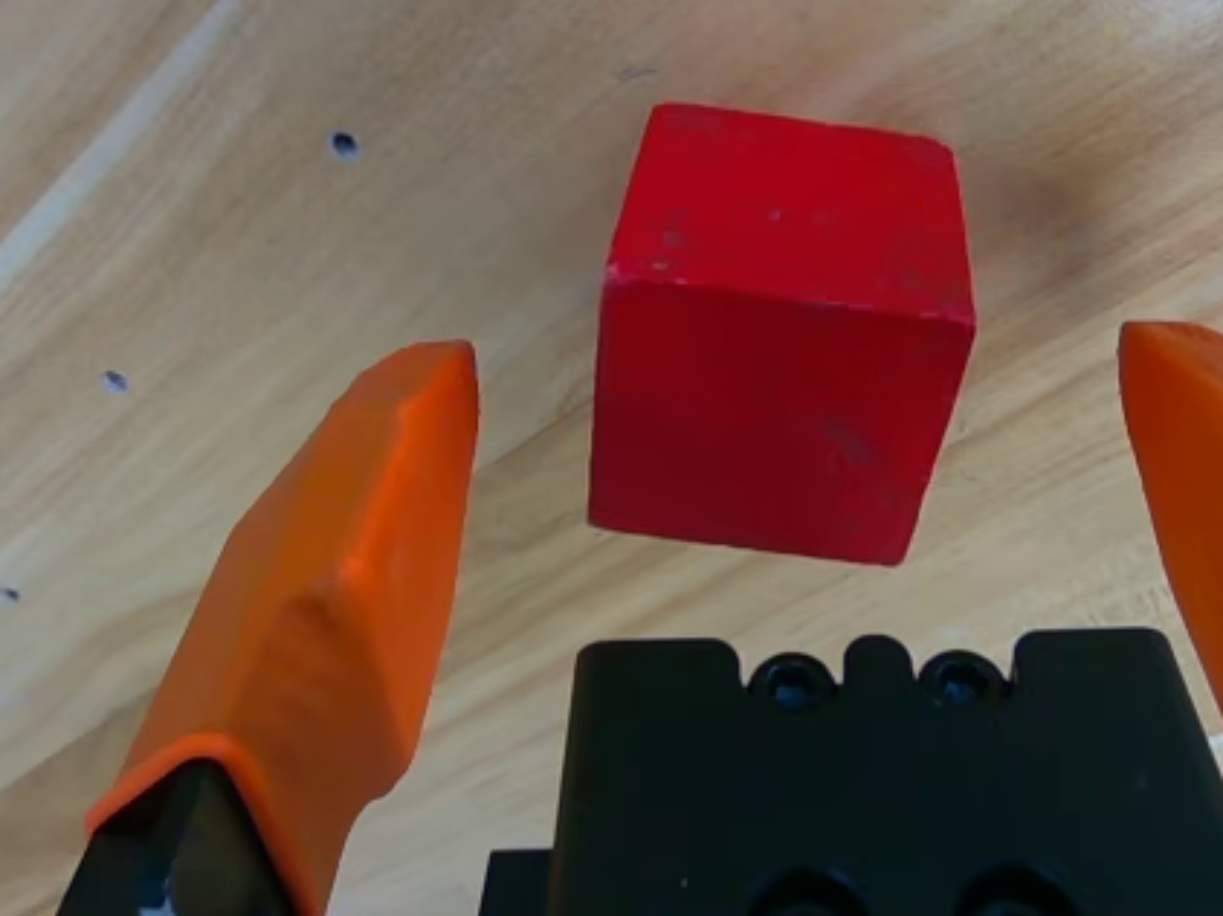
Can I get the width of the red cube?
Best guess: 3.9 cm.
Looking at this photo, what's the depth of the red cube?
Estimated at 12.0 cm.
Work out how long the red cube is.
My estimate is 5.4 cm.
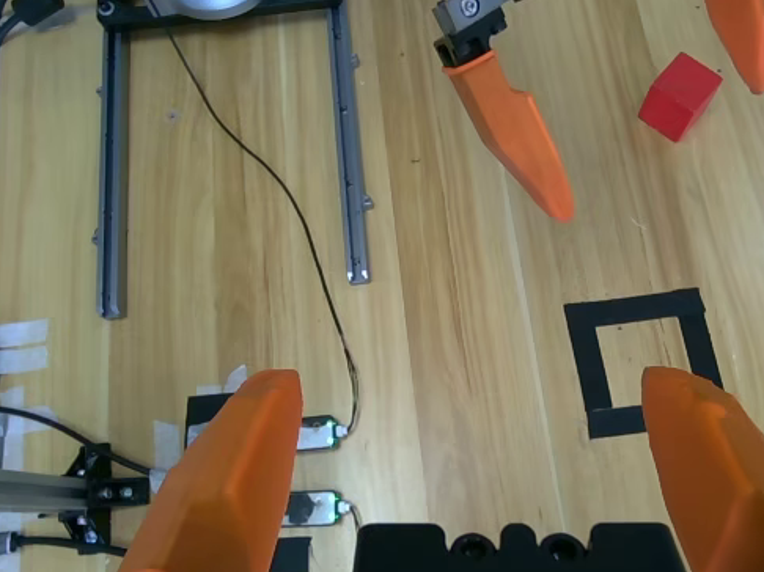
Looking at this photo, what's the depth of the red cube?
Estimated at 46.2 cm.
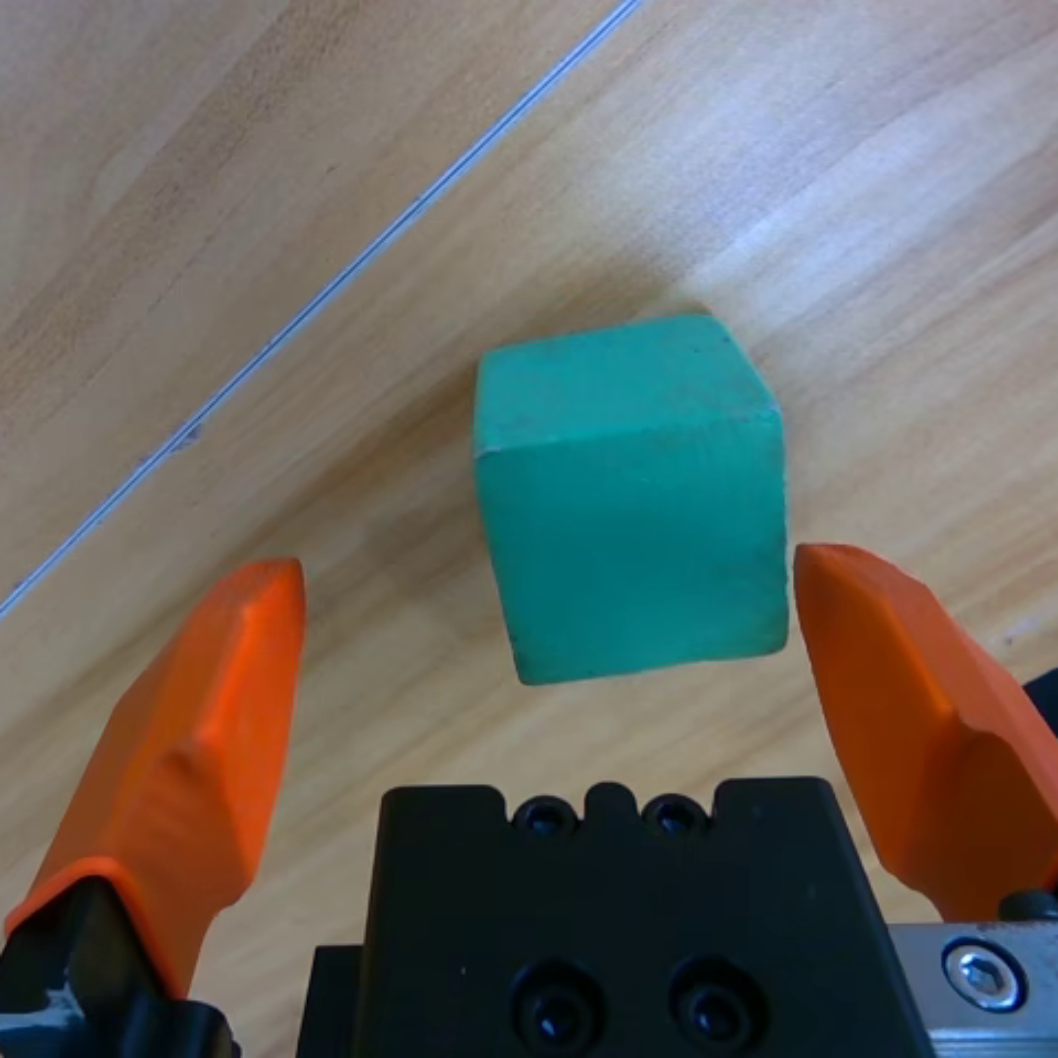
Looking at this photo, what's the depth of the green cube?
Estimated at 10.9 cm.
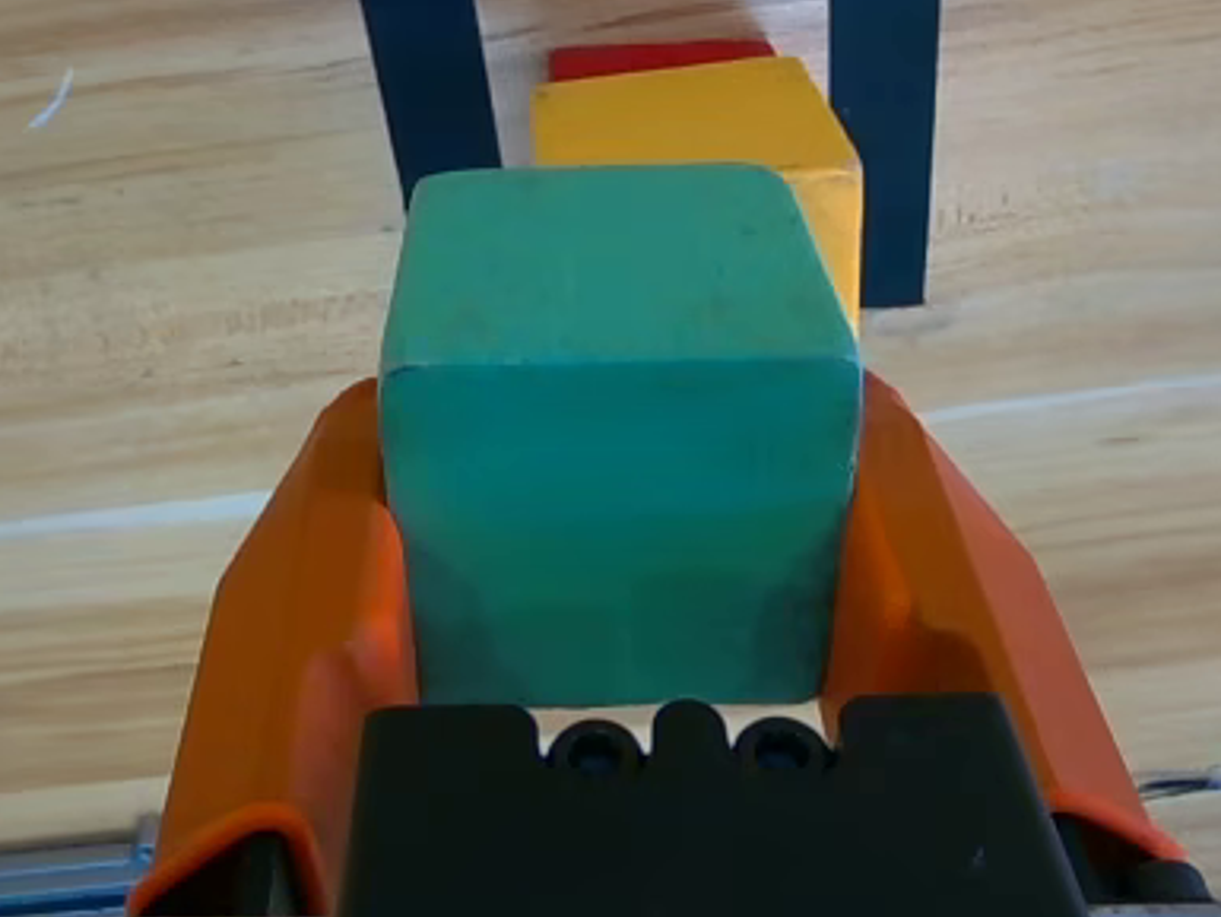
Looking at this photo, what's the depth of the yellow cube near <724, 112>?
Estimated at 16.9 cm.
